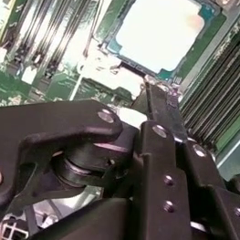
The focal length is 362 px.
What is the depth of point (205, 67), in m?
0.236
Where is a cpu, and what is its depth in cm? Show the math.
Pixel: (158, 24)
Endpoints: (129, 10), (190, 47)
Size in pixels = sqrt((190 - 129)^2 + (47 - 10)^2) = 71 px
Physical size: about 4.3 cm
Depth = focal length * physical size / size in pixels = 362 * 4.3 / 71 = 21.9 cm
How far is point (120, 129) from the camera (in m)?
0.115
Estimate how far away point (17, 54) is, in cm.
22.1
